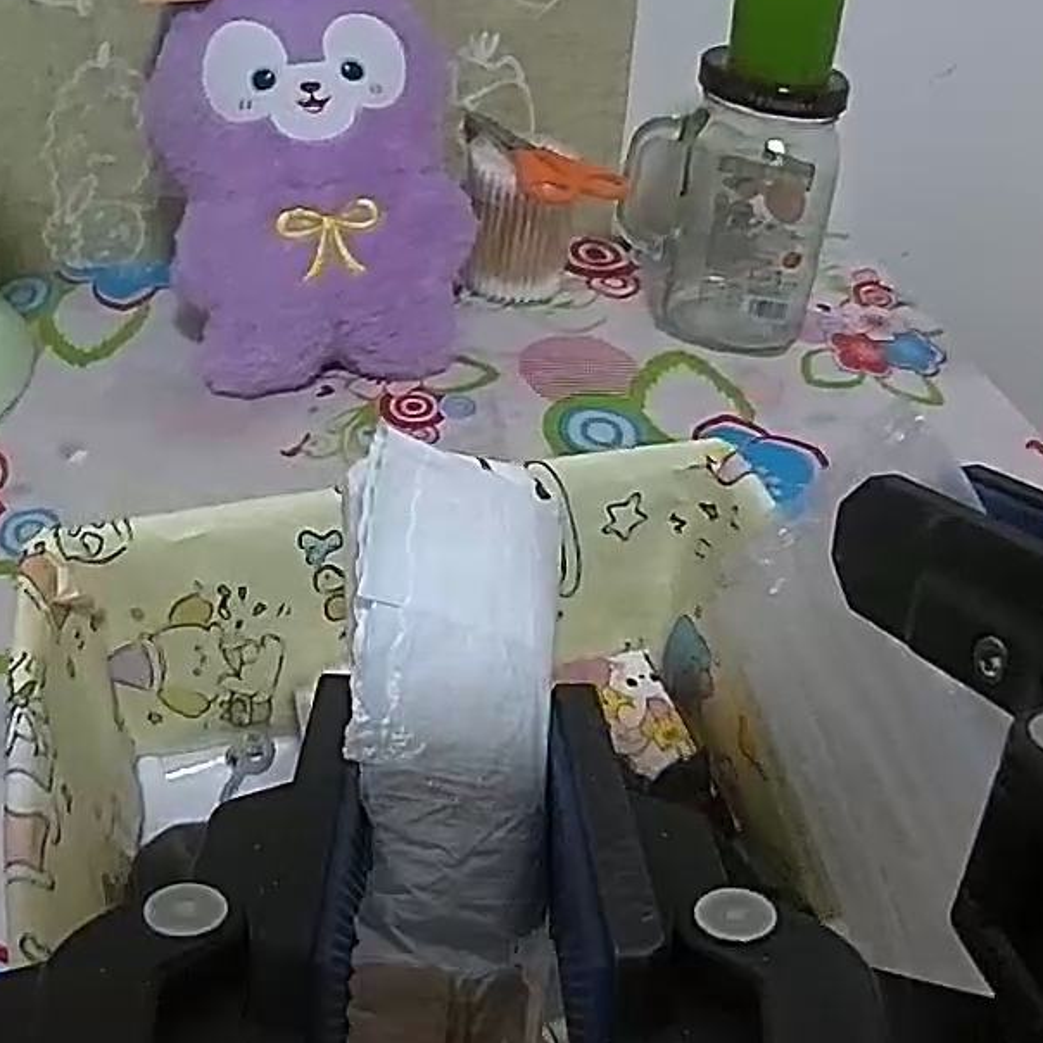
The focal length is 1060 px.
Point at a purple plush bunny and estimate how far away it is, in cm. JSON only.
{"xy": [292, 102], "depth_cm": 44.0}
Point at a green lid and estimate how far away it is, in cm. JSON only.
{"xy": [781, 9], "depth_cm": 42.6}
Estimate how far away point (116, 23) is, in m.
0.493
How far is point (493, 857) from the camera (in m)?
0.097
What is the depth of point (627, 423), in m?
0.465
